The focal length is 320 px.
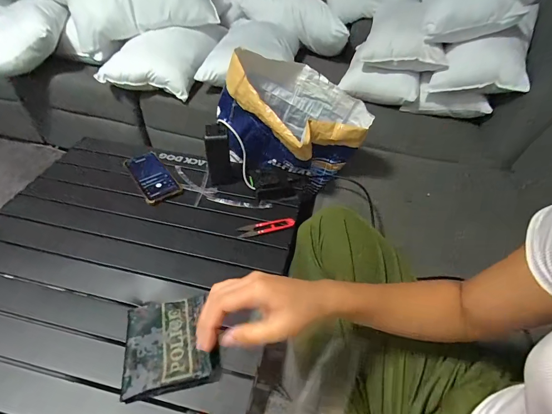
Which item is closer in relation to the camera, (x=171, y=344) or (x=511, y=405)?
(x=511, y=405)

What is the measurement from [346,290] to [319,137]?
0.450 metres

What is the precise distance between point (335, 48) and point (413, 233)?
2.975ft

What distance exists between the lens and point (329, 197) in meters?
0.779

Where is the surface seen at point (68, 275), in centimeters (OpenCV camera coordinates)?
(-36.2, 12.0, 55.6)

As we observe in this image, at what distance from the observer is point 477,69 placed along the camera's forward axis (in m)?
0.941

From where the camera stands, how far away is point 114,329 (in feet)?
1.618

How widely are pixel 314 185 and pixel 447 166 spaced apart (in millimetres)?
425

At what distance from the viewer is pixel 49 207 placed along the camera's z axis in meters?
0.659

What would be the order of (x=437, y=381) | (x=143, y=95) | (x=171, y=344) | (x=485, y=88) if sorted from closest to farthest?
1. (x=437, y=381)
2. (x=171, y=344)
3. (x=485, y=88)
4. (x=143, y=95)

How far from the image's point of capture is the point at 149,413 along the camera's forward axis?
419mm

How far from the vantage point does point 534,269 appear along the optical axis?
278 mm

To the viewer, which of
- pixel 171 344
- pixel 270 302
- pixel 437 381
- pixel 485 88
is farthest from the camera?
pixel 485 88

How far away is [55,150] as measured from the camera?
4.738ft

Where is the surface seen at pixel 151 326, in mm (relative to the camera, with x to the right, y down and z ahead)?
(-186, 180, 476)

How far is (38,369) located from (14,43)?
107.6 centimetres

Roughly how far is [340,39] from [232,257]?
105.6 cm

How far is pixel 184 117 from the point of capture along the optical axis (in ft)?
3.709

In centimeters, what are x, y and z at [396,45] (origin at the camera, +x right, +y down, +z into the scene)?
(41.2, -55.0, 108.6)

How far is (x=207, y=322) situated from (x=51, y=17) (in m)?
1.295

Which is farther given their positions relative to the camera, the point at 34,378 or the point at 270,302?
the point at 34,378

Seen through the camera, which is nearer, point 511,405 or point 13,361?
point 511,405

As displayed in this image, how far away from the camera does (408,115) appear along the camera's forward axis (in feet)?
3.640
